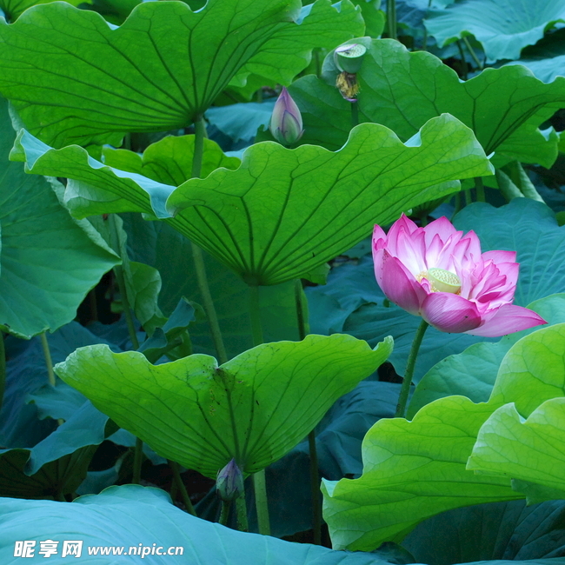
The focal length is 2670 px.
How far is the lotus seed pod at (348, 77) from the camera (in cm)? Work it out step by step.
Endpoints: (355, 43), (345, 99)
Real span ≈ 7.5 cm
Apparent span = √((355 - 345)² + (99 - 43)²) = 57 px
Depth = focal length × real span / apparent span = 2670 × 7.5 / 57 = 351.3 cm
